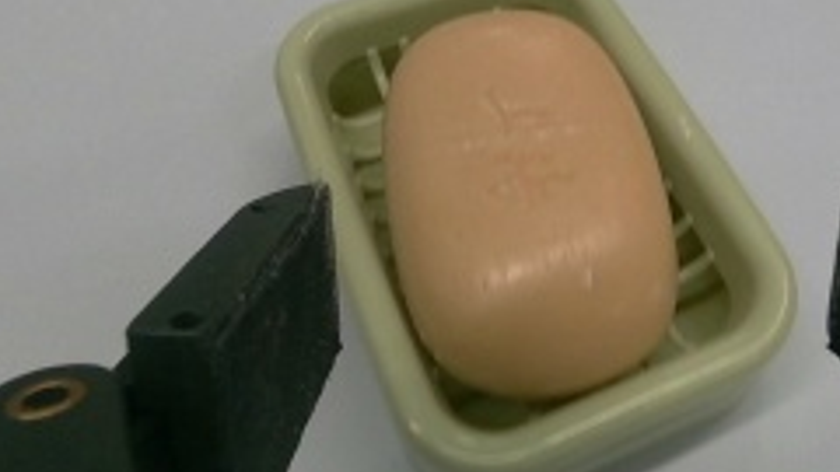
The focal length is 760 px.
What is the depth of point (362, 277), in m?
0.15
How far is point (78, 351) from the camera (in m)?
0.18
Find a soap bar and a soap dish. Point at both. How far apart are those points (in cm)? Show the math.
Soap bar: at (533, 229), depth ≈ 14.3 cm
Soap dish: at (502, 449), depth ≈ 13.4 cm
Gap in the image plane ≈ 3.9 cm
Depth gap = 14.3 − 13.4 = 0.9 cm
Total distance = √(gap in the image plane² + depth gap²) = √(3.9² + 0.9²) = 4.0 cm
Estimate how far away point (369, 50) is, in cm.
19.3
